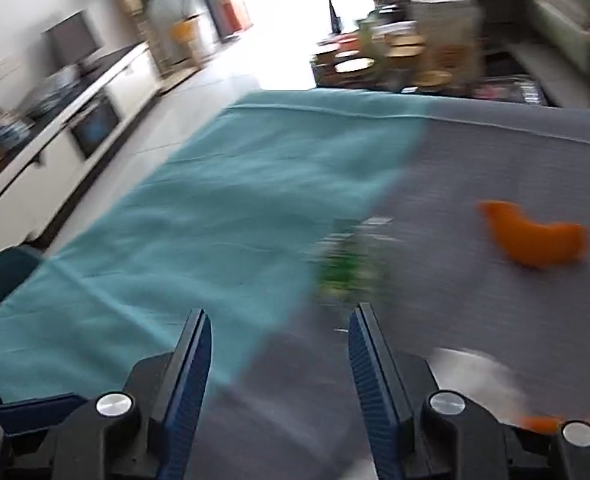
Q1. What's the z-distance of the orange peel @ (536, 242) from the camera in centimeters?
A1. 20.6 centimeters.

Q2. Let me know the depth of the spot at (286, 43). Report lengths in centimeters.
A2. 300.5 centimeters.

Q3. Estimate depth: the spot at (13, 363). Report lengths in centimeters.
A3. 25.9 centimeters.

